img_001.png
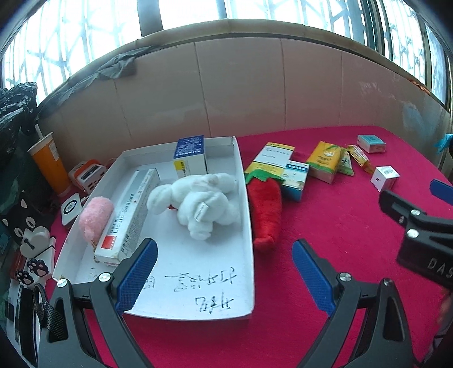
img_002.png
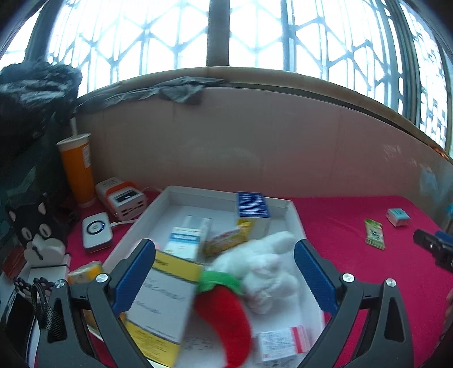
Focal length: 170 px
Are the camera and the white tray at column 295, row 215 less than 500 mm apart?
yes
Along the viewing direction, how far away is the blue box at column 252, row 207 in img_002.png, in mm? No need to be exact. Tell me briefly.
That's 280 mm.
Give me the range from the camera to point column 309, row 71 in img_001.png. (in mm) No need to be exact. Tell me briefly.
Around 328 mm.
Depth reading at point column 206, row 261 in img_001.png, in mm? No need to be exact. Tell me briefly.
184 mm, roughly.
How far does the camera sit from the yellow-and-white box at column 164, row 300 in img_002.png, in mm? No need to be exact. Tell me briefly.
Its depth is about 123 mm.
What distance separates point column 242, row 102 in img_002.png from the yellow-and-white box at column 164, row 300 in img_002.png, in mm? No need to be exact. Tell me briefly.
I get 362 mm.
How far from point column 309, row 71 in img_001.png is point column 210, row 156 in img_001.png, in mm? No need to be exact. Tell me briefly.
They're about 341 mm apart.
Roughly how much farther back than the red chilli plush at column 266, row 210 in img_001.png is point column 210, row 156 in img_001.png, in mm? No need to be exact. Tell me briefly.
About 160 mm.
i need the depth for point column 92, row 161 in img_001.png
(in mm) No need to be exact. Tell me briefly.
I'd estimate 334 mm.
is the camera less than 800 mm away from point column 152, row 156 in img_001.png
yes
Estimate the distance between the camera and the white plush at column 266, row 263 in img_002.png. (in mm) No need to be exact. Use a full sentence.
The camera is 164 mm from the white plush at column 266, row 263 in img_002.png.
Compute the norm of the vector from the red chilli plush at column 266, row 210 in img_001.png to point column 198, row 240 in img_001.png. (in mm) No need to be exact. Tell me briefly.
Looks like 88 mm.
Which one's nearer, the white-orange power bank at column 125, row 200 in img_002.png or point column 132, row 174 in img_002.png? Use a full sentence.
The closer one is the white-orange power bank at column 125, row 200 in img_002.png.
